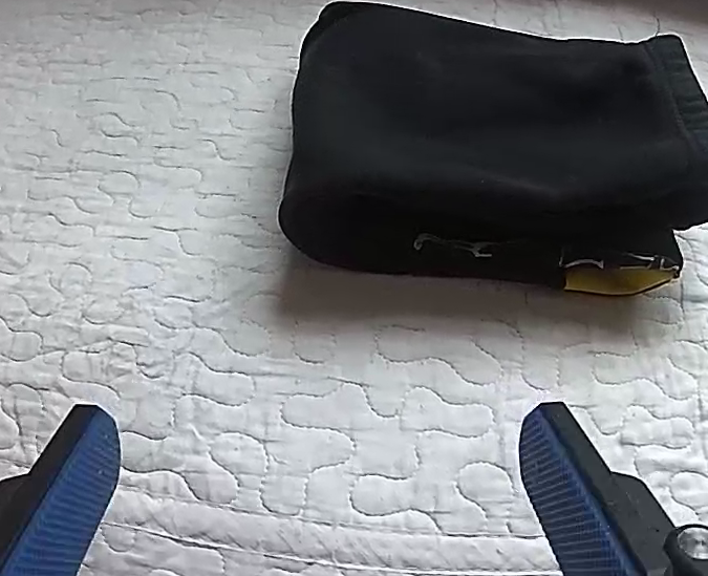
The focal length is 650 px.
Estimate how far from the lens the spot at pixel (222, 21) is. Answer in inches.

~15.6 inches

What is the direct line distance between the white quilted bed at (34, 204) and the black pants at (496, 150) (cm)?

~23.0 centimeters

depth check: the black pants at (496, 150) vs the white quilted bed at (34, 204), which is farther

the white quilted bed

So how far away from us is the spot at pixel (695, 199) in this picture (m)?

~0.254 meters

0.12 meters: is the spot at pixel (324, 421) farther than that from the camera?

yes

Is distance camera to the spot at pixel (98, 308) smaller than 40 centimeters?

yes

